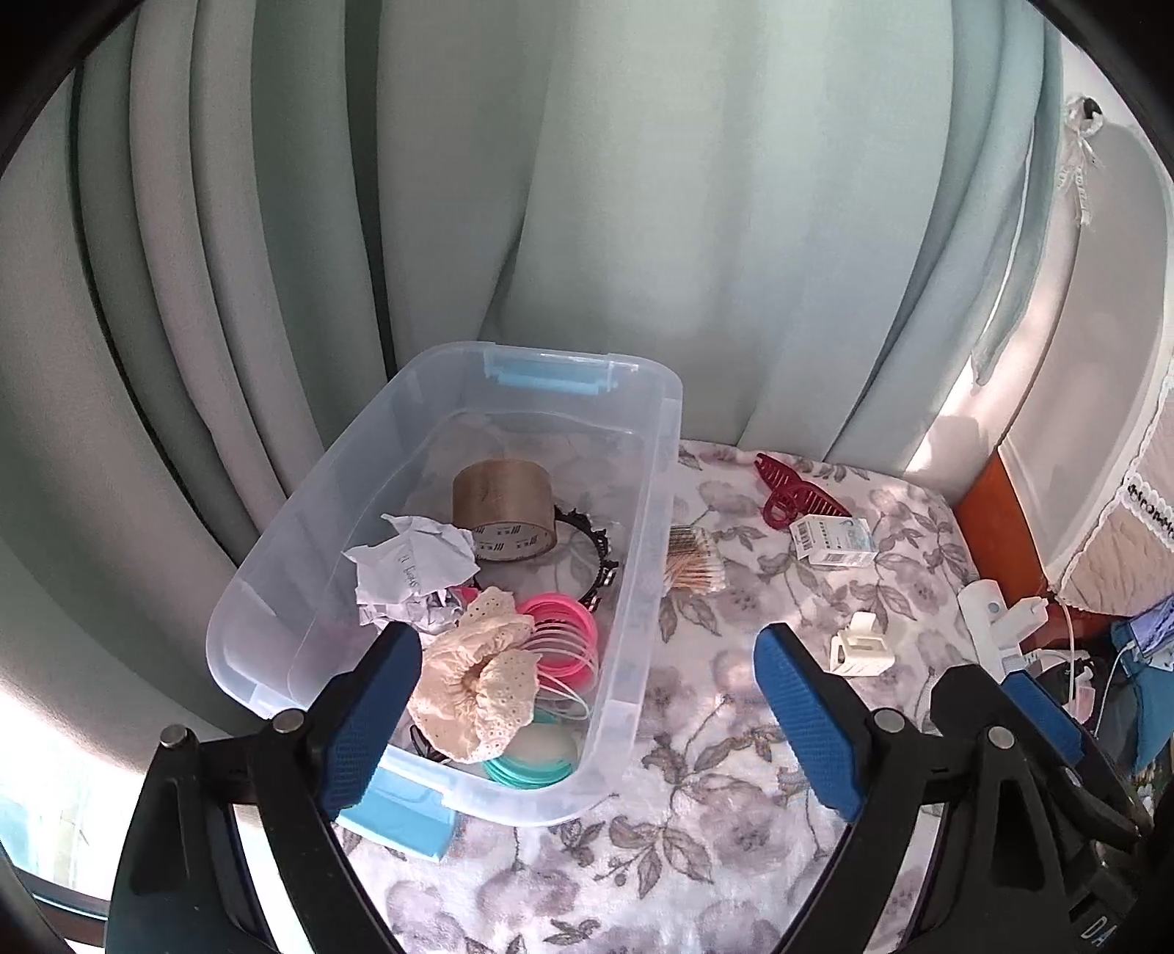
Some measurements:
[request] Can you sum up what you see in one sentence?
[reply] A clear plastic bin holding tape, crumpled paper and other small items sits on a floral cloth in front of pale green curtains, with a few more small items beside it.
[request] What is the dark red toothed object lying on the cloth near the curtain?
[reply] It is a hair claw clip.
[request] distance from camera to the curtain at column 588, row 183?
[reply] Approximately 30.0 cm
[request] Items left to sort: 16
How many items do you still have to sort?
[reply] 16 items
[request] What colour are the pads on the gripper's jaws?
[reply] Blue
